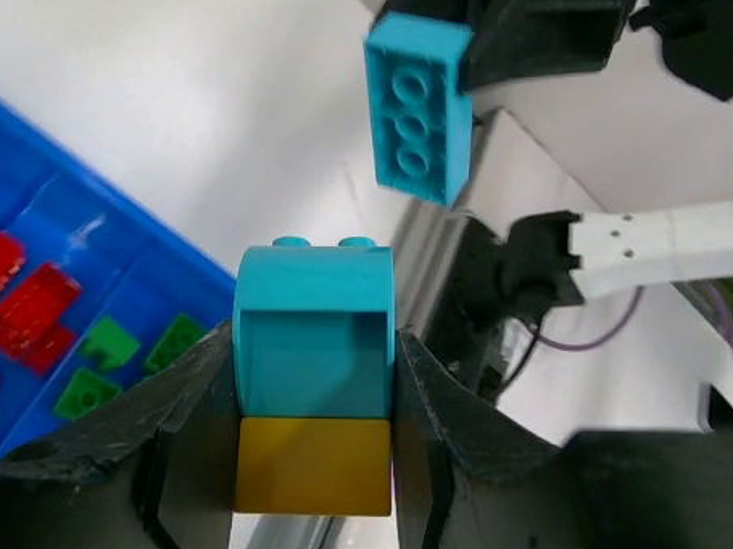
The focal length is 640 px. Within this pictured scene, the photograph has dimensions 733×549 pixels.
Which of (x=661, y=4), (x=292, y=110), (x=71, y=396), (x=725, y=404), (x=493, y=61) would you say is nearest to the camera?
(x=493, y=61)

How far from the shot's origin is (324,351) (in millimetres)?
129

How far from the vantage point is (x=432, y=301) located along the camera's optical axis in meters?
0.65

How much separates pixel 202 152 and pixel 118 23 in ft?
0.43

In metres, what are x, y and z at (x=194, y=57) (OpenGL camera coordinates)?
(-0.157, 0.198, -0.568)

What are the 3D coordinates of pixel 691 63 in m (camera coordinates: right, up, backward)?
(0.166, 0.108, -0.325)

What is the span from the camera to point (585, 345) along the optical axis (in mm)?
785

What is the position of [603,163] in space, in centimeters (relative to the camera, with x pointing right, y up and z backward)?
(31.3, 14.7, -84.6)

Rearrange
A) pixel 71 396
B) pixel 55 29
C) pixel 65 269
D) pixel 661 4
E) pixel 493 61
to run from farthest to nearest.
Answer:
pixel 55 29
pixel 65 269
pixel 71 396
pixel 661 4
pixel 493 61

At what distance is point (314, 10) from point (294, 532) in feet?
1.73

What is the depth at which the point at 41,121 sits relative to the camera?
46.4 centimetres

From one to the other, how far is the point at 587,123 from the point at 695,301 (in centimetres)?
38.0

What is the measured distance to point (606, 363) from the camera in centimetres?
80.6

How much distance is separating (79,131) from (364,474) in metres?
0.44

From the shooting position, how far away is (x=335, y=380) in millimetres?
129

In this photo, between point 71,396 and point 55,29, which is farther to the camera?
point 55,29

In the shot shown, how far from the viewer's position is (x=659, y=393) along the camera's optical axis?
2.811 ft

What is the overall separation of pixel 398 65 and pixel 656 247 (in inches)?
15.28

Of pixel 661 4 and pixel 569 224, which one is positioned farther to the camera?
pixel 569 224

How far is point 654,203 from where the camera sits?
2.842ft

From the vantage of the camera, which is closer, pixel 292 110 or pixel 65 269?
pixel 65 269

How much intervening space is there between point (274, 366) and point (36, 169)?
1.102 ft

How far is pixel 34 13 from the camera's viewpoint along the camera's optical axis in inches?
19.17
